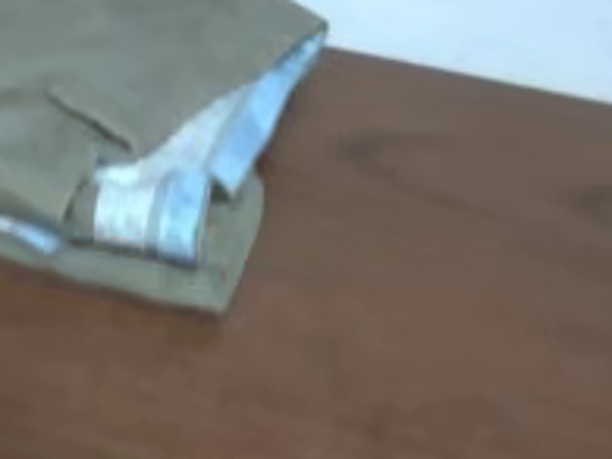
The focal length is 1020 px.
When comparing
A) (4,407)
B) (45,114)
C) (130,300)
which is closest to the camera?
(4,407)

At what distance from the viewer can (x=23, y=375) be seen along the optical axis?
0.343 meters

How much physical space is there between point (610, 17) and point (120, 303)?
0.333 metres

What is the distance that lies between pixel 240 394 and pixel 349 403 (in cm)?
4.1

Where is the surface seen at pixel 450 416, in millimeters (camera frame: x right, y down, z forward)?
(51, 69, 385)

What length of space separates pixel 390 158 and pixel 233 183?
0.122 metres

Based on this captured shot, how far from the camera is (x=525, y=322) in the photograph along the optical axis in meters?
0.442

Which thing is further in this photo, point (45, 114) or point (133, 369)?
point (45, 114)

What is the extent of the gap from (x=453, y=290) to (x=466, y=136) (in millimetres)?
128

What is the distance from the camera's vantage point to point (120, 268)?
1.251 ft

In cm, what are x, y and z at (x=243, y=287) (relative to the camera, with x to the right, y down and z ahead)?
(-2.6, 2.3, 41.2)

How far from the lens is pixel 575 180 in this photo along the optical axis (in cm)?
54.3

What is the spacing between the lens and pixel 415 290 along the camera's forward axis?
17.33 inches

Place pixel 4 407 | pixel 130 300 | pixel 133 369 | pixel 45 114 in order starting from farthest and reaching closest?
pixel 45 114 → pixel 130 300 → pixel 133 369 → pixel 4 407

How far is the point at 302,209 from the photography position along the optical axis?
465mm

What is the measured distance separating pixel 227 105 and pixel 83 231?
0.112 m

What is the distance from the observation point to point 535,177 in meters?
0.537

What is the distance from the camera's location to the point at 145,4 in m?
0.494

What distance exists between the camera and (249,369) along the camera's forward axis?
375 mm

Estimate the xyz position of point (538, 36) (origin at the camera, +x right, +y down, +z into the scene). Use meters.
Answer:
(0.119, -0.101, 0.596)

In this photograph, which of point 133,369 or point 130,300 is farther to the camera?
point 130,300

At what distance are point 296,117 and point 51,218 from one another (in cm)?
19.0

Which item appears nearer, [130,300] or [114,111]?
[130,300]
